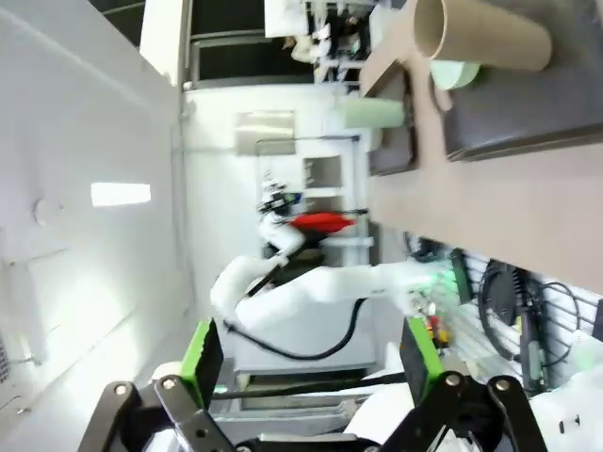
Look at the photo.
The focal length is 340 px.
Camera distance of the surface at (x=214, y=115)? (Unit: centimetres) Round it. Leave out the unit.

417

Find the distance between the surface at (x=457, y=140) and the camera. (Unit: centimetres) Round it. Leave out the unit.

56

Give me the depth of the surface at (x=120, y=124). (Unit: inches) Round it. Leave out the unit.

100

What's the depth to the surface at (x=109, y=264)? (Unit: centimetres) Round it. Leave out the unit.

232

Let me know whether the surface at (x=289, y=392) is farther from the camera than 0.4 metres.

Yep

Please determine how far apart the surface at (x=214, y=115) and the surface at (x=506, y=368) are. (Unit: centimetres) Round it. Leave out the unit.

432

